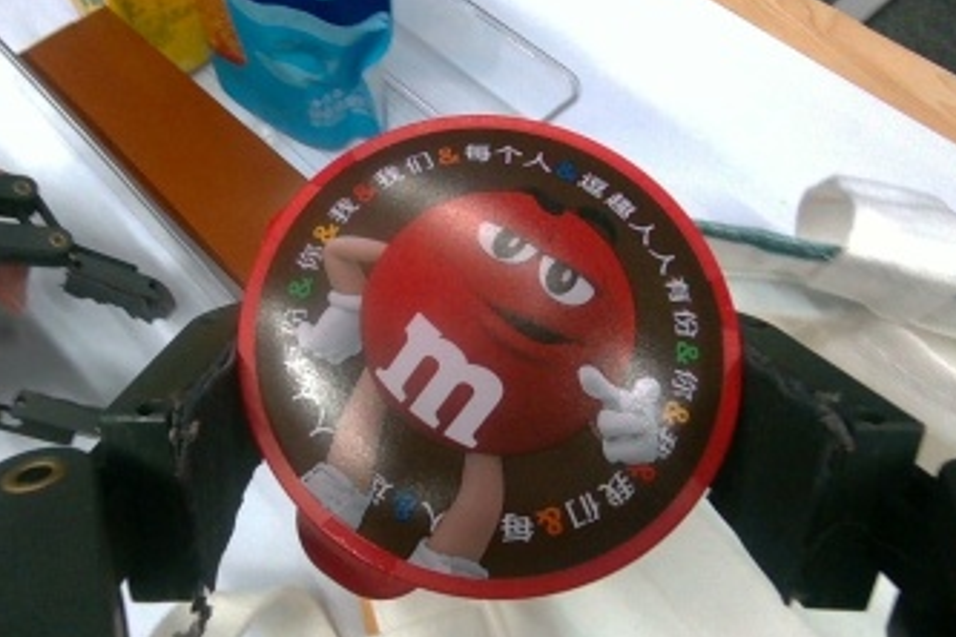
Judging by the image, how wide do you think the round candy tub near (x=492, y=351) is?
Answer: approximately 2.6 inches
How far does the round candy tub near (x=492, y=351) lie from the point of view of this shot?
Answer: approximately 3.3 inches
